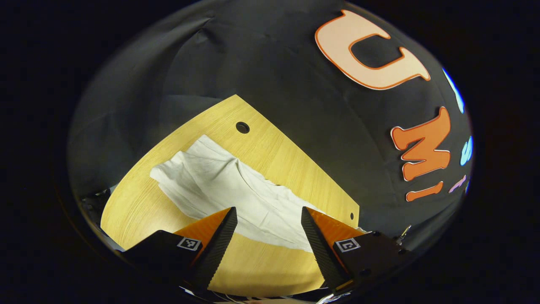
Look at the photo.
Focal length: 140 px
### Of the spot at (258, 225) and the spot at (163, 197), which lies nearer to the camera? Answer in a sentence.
The nearer one is the spot at (163, 197).

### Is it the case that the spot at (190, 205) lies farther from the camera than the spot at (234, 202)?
no

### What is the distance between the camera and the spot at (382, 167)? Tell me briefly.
42.1 centimetres or so.

